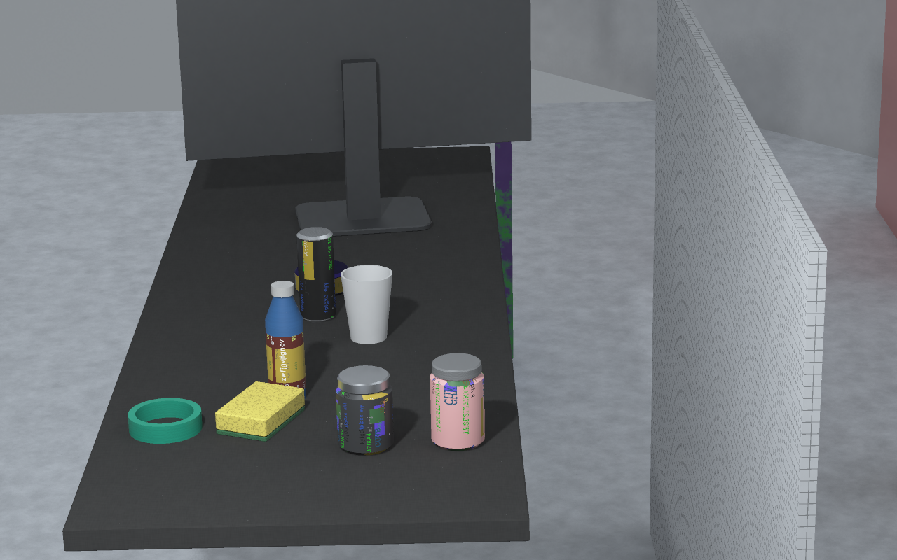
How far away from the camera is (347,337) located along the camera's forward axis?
9.993ft

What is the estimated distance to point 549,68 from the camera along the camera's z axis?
25.863ft

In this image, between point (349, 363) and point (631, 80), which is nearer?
point (349, 363)

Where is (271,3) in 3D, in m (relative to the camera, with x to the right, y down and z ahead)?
(-0.288, -0.451, 3.420)

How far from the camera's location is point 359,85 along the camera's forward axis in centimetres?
346.0

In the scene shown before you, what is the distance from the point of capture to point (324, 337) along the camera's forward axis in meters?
3.048

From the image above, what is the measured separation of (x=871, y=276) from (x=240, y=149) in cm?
266.2

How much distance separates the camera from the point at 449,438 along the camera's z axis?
264.9cm

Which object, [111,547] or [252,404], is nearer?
[111,547]

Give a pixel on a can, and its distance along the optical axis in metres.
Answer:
(316, 274), 3.075 metres

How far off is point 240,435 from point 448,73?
100.0 centimetres

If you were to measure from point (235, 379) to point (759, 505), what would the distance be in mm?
735

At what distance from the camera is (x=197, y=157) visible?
3.487 m

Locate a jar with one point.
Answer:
[457,402]

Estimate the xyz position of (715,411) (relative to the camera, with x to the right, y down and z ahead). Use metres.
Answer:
(0.406, 0.200, 3.191)

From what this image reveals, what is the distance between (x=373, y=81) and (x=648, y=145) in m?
3.563

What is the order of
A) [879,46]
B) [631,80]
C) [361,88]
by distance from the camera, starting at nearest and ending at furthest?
1. [361,88]
2. [879,46]
3. [631,80]

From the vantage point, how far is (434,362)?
2.648 metres

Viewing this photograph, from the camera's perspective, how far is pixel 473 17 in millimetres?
3478
